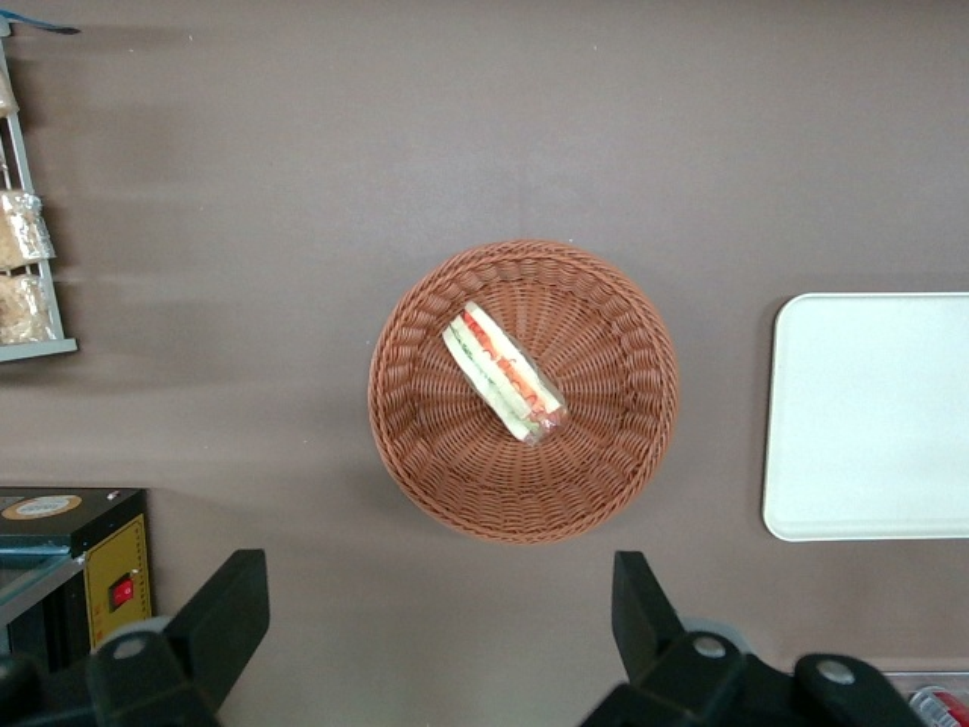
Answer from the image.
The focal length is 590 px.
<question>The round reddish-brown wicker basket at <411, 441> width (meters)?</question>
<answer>I'd say 0.291 meters.</answer>
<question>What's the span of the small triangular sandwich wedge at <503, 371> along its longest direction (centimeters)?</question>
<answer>Best guess, 14.1 centimeters.</answer>
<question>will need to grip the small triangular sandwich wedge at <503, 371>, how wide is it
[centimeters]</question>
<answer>Roughly 5.7 centimeters.</answer>
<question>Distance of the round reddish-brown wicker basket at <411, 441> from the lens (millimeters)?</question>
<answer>I'd say 587 millimeters.</answer>
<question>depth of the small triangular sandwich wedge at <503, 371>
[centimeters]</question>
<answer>The camera is 54.2 centimeters from the small triangular sandwich wedge at <503, 371>.</answer>
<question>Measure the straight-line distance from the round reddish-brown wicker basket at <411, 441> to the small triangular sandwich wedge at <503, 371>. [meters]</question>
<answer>approx 0.123 meters</answer>
